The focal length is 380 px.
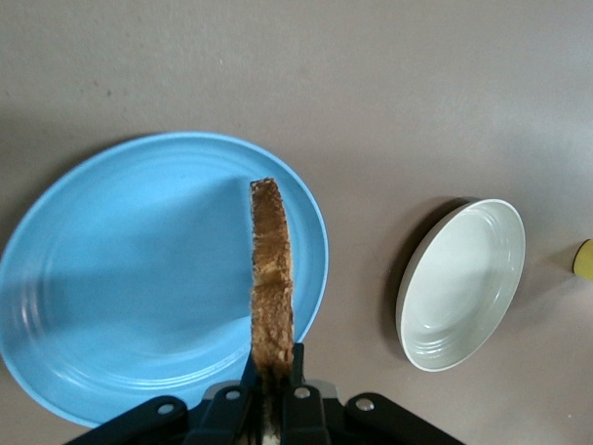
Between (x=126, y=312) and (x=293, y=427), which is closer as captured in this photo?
(x=293, y=427)

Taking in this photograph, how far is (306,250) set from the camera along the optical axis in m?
0.292

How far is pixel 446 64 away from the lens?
1.083ft

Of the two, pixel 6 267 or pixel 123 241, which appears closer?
pixel 6 267

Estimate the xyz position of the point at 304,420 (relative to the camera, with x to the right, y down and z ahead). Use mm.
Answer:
(2, 53, 100)

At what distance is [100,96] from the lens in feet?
0.679

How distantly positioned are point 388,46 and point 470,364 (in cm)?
43.4

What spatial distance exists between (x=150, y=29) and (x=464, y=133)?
0.965 ft

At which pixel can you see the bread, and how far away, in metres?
(270, 277), 0.143 metres

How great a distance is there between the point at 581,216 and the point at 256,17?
57.3 cm

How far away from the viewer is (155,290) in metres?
0.245

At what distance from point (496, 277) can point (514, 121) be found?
0.607 feet

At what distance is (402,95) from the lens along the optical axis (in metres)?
0.315

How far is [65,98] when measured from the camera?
199 millimetres

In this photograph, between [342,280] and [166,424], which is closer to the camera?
[166,424]

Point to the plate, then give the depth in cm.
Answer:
[113, 277], 22.8 cm

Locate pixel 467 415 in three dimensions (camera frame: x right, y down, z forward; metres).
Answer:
(0.255, 0.287, 0.555)

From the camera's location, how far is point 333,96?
281 mm

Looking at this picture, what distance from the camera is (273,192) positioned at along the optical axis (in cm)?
17.2
